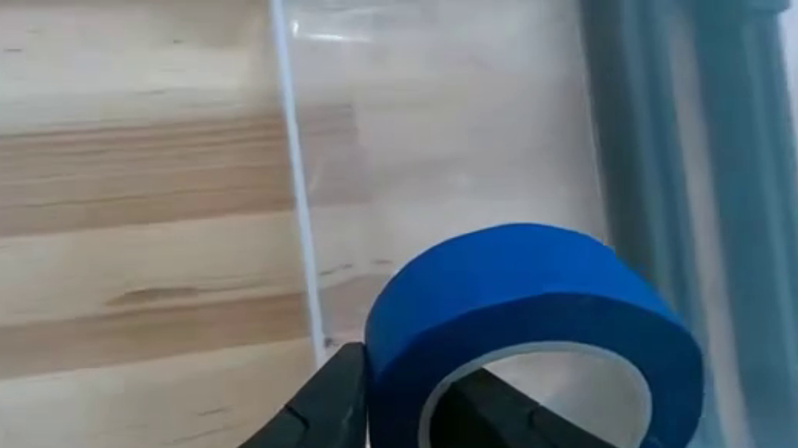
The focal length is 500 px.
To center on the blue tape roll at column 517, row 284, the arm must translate right.
